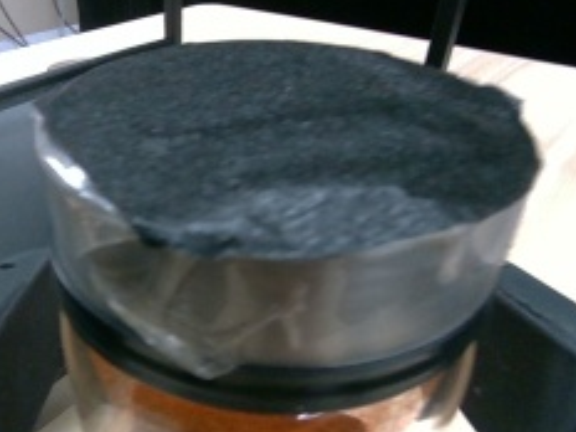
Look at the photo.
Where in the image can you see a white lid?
can't see any white lid
